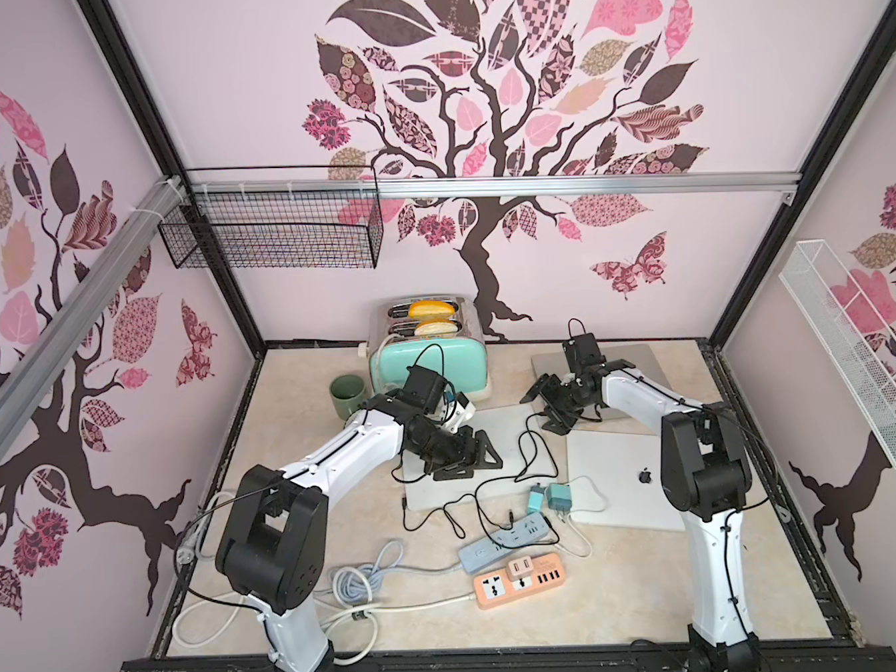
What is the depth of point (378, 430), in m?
0.616
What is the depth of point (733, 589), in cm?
63.3
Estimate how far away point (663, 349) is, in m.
1.222
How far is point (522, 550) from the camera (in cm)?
88.5
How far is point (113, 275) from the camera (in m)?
0.723
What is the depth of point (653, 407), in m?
0.673
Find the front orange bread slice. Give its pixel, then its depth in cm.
(425, 329), 99.6 cm
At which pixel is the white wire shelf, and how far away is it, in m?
(847, 335), 0.857 m
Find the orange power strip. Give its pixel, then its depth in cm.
(492, 589), 82.5 cm
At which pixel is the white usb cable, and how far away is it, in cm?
(607, 505), 92.5 cm
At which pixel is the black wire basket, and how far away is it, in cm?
(329, 213), 95.2 cm
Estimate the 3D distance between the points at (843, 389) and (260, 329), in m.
1.242
